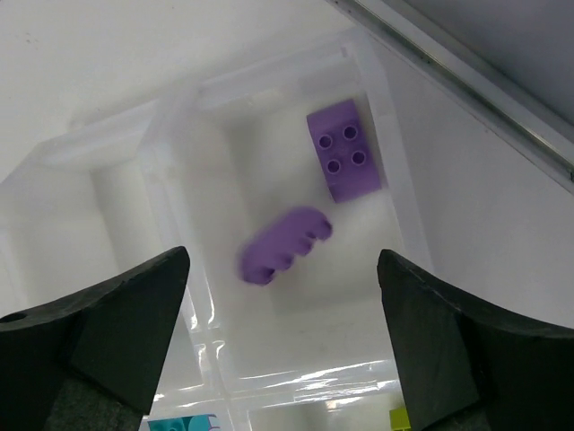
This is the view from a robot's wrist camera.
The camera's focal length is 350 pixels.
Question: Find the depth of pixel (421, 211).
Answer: ~0.232m

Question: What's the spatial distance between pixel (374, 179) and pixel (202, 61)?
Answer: ~0.147m

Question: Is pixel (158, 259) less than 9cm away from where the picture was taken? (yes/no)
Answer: No

